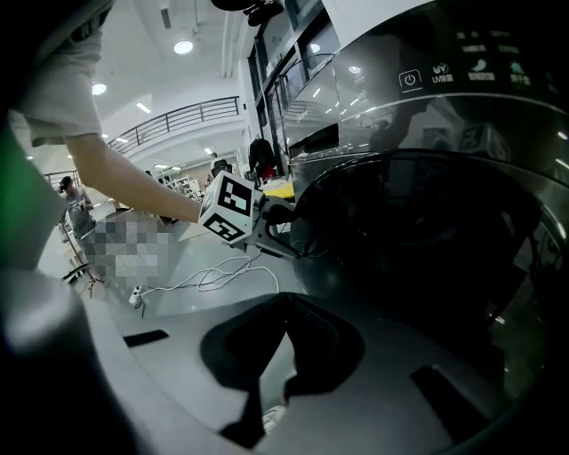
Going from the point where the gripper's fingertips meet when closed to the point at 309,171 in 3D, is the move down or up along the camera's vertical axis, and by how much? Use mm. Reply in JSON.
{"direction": "up", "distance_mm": 156}

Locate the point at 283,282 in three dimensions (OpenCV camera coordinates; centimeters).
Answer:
(-3.1, 38.4, 88.8)

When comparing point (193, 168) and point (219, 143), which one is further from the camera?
point (193, 168)

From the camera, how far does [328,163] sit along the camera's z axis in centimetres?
17.7

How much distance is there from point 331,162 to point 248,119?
470.2 centimetres

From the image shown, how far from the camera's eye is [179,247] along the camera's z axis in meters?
1.607

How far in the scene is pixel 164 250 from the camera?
159.5cm

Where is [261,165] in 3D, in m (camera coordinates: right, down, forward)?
(-0.582, -1.379, 2.841)

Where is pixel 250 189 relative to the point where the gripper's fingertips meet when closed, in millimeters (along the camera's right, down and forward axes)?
(-52, -112, 97)

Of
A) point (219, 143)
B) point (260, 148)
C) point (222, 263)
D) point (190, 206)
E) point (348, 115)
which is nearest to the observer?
point (348, 115)

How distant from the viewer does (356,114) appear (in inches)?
4.07

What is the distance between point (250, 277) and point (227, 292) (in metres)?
0.204

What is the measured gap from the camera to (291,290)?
32.07 inches

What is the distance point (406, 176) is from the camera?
87 mm

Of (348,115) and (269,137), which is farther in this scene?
(269,137)

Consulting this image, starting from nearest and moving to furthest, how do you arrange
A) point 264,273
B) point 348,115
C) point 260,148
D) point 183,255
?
point 348,115
point 264,273
point 183,255
point 260,148

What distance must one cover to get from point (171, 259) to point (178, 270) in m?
0.409

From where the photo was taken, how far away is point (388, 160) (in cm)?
9.5

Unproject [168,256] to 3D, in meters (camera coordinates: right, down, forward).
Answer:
(-1.589, 0.396, 1.417)

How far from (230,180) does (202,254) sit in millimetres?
1524

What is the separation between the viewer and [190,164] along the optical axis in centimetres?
574.3

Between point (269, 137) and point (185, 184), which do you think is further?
point (185, 184)

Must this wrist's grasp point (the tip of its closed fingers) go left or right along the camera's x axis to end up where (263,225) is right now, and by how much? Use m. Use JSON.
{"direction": "left", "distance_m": 0.034}

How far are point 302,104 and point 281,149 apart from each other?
9.851 feet

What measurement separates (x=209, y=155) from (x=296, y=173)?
23.857ft

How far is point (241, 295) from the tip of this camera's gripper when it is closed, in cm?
88.3

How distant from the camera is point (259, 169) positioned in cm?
290.1
